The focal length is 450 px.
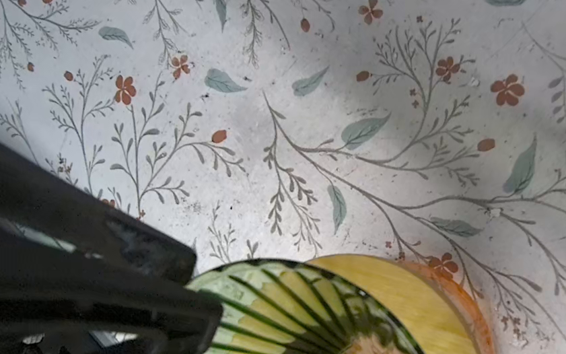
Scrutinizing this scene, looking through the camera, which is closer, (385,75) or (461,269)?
(461,269)

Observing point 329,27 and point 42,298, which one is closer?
point 42,298

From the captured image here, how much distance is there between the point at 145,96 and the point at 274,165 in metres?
0.109

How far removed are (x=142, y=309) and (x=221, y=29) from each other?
25.6 centimetres

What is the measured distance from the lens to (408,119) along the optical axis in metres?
0.258

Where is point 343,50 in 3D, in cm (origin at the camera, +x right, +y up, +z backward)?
(3.9, 6.9, -28.5)

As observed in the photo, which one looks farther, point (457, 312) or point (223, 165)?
point (223, 165)

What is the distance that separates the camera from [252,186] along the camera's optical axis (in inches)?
11.87

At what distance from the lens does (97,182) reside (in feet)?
1.188

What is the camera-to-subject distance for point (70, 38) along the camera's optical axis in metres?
0.392

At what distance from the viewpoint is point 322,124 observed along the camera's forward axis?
284 millimetres

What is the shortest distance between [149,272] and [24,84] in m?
0.331

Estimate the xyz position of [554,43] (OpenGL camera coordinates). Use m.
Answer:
(0.142, 0.068, -0.224)

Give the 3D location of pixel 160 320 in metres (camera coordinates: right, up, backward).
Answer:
(-0.025, -0.029, -0.103)

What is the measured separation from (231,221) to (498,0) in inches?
7.85

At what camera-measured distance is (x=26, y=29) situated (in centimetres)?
41.5

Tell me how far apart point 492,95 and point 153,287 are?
0.205 m

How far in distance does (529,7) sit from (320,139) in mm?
136

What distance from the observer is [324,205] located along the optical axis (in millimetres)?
276

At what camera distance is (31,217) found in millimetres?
106

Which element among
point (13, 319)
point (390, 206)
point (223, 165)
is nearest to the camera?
point (13, 319)

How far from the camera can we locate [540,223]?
0.212 m

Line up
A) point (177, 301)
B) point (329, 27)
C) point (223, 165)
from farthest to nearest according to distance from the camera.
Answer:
point (223, 165)
point (329, 27)
point (177, 301)
